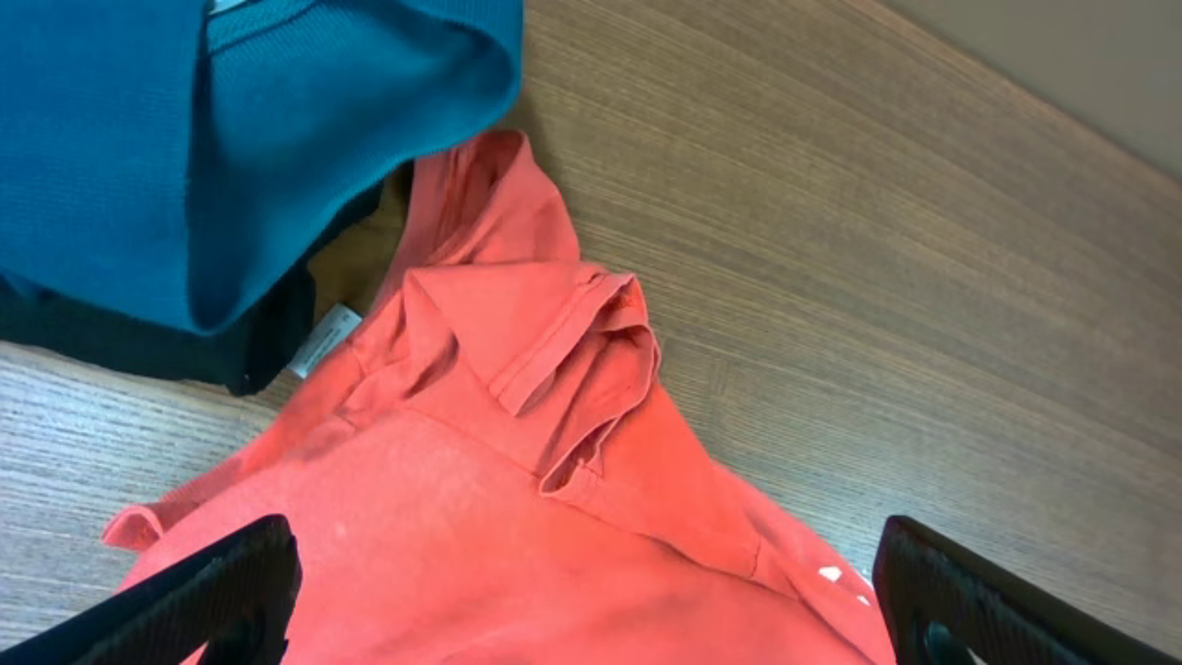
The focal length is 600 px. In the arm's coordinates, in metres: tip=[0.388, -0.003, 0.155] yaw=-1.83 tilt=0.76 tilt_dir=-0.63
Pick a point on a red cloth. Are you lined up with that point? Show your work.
Red cloth: at (527, 527)
Going straight down, the gripper lands at: (459, 503)
Error right in the picture ≈ 0.029 m
Error up in the picture ≈ -0.010 m
Picture right, in the arm's axes = (cos(yaw), sin(yaw)) = (cos(-1.83), sin(-1.83)) = (-0.256, -0.967)
Picture up, in the arm's axes = (-sin(yaw), cos(yaw)) = (0.967, -0.256)
Move = error right × picture right + error up × picture up = 0.029 × (-0.256, -0.967) + (-0.010) × (0.967, -0.256) = (-0.017, -0.025) m
Target = tip + move = (0.388, -0.003) + (-0.017, -0.025) = (0.371, -0.028) m
Distance to move = √((-0.017)² + (-0.025)²) = 0.030 m
Lined up (within 0.02 m)? 0.030 ≥ 0.02, so no
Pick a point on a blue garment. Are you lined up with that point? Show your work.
Blue garment: at (198, 128)
Going straight down, the gripper lands at: (459, 503)
Error right in the picture ≈ -0.085 m
Error up in the picture ≈ 0.097 m
Picture right, in the arm's axes = (cos(yaw), sin(yaw)) = (cos(-1.83), sin(-1.83)) = (-0.256, -0.967)
Picture up, in the arm's axes = (-sin(yaw), cos(yaw)) = (0.967, -0.256)
Move = error right × picture right + error up × picture up = -0.085 × (-0.256, -0.967) + 0.097 × (0.967, -0.256) = (0.116, 0.057) m
Target = tip + move = (0.388, -0.003) + (0.116, 0.057) = (0.504, 0.054) m
Distance to move = √(0.116² + 0.057²) = 0.129 m
Lined up (within 0.02 m)? 0.129 ≥ 0.02, so no
